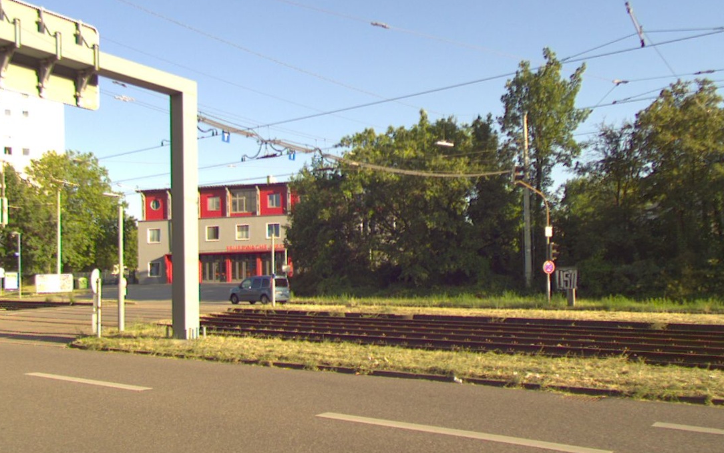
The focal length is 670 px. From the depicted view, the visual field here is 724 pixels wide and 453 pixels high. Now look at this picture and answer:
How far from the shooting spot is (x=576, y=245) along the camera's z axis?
142 feet

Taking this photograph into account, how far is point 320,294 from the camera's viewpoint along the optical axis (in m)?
45.6

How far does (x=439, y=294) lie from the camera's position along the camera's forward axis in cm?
4111

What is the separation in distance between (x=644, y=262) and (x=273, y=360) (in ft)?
99.6

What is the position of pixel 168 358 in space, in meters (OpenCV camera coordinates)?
(-3.82, 2.53, 12.90)

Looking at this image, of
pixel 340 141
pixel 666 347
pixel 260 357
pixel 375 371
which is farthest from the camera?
pixel 340 141

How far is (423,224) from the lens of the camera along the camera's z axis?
4326cm

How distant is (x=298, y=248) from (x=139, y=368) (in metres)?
41.7

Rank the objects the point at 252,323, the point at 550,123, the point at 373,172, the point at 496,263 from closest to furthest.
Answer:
the point at 252,323
the point at 550,123
the point at 496,263
the point at 373,172

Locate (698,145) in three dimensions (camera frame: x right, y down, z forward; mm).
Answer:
(16725, -3888, 34152)

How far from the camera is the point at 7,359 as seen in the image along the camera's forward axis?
1249cm

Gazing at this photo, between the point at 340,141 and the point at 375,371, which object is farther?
the point at 340,141

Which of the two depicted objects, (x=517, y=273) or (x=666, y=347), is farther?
(x=517, y=273)

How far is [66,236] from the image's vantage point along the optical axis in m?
77.3

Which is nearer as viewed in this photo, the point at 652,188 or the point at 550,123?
the point at 652,188

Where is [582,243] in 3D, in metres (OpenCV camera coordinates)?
(14.22, 1.09, 43.80)

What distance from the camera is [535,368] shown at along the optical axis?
32.5 feet

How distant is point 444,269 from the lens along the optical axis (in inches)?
1640

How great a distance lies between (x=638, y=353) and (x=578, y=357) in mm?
2424

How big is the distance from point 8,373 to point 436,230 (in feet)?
117

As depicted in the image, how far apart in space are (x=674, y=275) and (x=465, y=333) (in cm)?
2162

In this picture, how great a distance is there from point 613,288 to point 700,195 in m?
6.85

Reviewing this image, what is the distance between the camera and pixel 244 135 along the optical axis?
71.1ft
